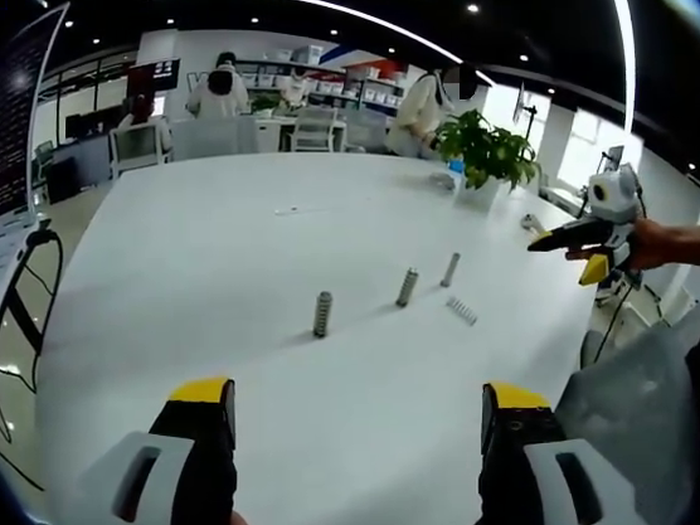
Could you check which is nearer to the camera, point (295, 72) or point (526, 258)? point (526, 258)
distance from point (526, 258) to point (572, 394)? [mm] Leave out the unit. 412
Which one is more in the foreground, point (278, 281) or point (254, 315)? point (254, 315)
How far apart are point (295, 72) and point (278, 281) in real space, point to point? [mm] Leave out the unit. 5674
